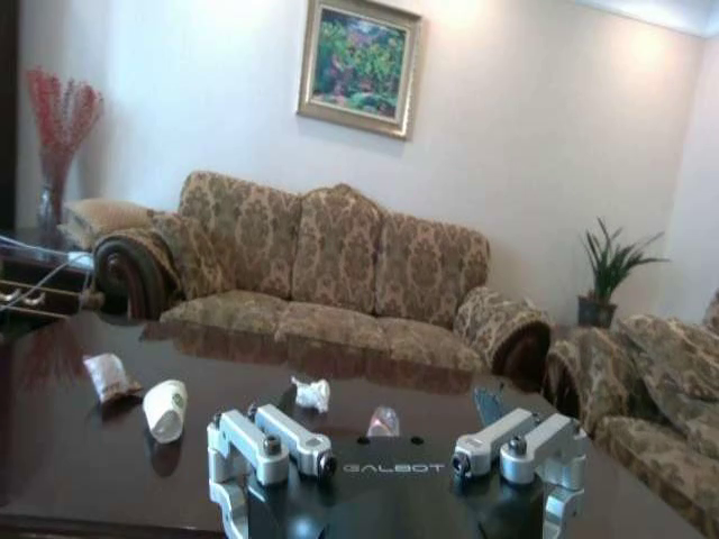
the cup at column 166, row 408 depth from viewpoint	0.7 metres
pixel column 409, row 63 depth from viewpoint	2.6 metres
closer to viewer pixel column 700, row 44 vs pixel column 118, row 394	Pixel column 118, row 394
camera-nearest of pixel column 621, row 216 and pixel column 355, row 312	Pixel column 355, row 312
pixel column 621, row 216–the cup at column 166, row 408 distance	3.4 metres
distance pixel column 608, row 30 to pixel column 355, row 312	2.5 metres
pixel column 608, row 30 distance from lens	2.8 metres
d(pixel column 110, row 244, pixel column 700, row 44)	4.2 metres
